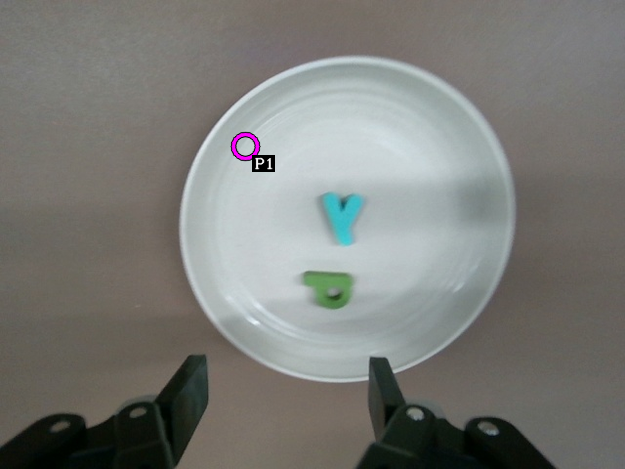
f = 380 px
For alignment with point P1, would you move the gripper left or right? Left
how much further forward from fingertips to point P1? Around 69 millimeters
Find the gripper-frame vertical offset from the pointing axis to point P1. 104 millimeters up
